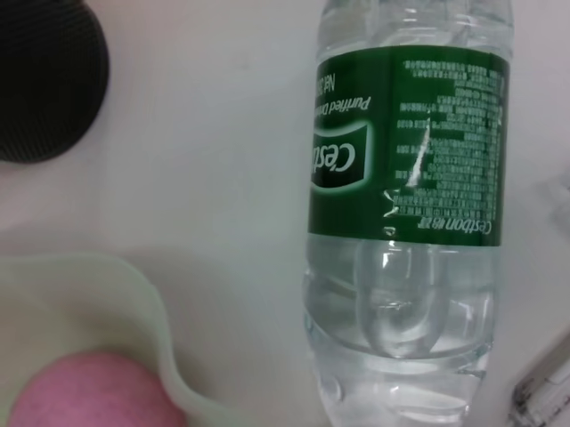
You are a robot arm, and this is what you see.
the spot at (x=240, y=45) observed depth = 0.22 m.
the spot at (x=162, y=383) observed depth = 0.20 m.
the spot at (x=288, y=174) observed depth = 0.22 m.
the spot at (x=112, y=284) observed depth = 0.19 m.
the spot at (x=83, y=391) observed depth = 0.18 m.
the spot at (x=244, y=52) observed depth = 0.22 m.
